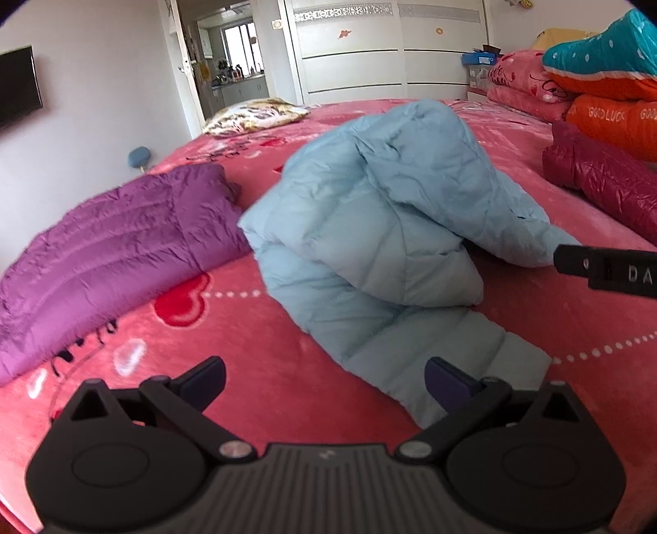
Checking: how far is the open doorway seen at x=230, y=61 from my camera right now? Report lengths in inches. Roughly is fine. I'd estimate 108 inches.
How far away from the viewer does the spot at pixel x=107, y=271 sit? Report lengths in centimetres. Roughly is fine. Approximately 28 centimetres.
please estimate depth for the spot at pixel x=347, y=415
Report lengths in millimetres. Close to 200 millimetres.
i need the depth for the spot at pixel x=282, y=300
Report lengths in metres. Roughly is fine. Estimated at 0.27 metres.
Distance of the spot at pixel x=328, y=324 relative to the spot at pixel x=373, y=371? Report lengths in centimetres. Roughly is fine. Approximately 6 centimetres.
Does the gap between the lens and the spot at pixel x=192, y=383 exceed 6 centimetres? Yes.
